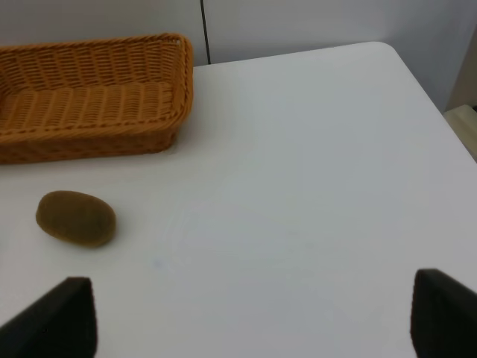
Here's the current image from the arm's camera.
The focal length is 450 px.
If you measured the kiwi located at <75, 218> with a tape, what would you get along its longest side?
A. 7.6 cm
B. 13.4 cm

A

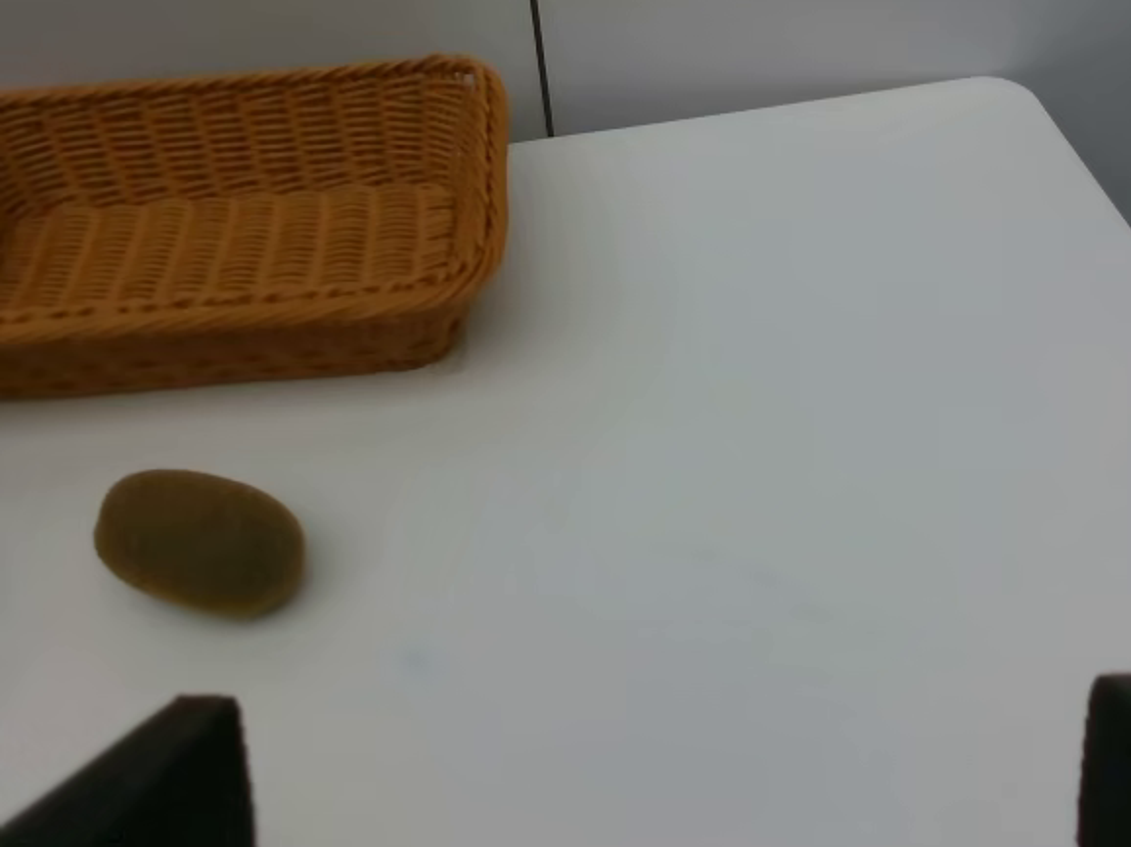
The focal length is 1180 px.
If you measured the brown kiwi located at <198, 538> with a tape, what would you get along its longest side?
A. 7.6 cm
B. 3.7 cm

A

